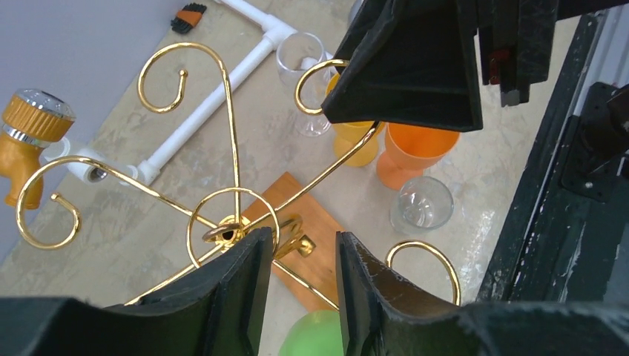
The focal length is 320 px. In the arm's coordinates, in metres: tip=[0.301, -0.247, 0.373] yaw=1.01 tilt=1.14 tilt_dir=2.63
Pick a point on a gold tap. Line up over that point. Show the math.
Gold tap: at (38, 116)
Where the gripper would land: (336, 264)
Error right in the picture ≈ -0.203 m
Error up in the picture ≈ 0.091 m
Picture right, in the arm's axes = (cos(yaw), sin(yaw)) = (cos(1.01), sin(1.01)) = (0.532, 0.847)
Picture up, in the arm's axes = (-sin(yaw), cos(yaw)) = (-0.847, 0.532)
Move = error right × picture right + error up × picture up = -0.203 × (0.532, 0.847) + 0.091 × (-0.847, 0.532) = (-0.185, -0.124) m
Target = tip + move = (0.301, -0.247) + (-0.185, -0.124) = (0.116, -0.371) m
Distance to move = √((-0.185)² + (-0.124)²) = 0.223 m
Lined up before moving (within 0.02 m)? 0.223 ≥ 0.02, so no
